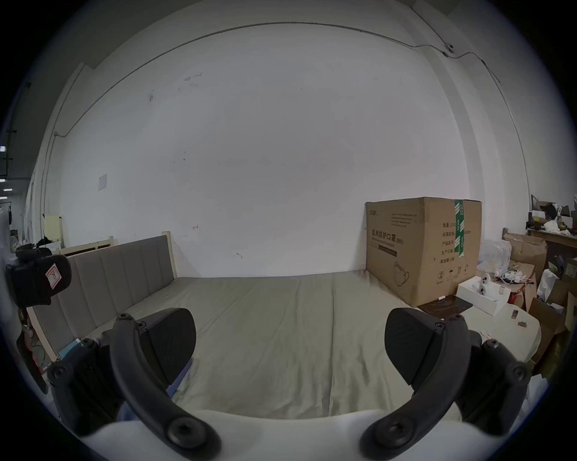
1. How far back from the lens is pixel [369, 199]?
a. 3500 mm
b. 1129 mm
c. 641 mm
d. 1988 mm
b.
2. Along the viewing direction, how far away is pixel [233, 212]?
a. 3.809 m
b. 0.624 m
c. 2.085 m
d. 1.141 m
d.
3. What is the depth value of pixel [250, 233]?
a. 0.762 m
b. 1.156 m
b.
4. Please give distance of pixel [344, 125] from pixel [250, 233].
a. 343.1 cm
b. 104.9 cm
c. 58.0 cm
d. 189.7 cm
b.
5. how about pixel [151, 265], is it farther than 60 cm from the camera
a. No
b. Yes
b.
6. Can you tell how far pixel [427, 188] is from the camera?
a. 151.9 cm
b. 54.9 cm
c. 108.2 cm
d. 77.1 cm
c.
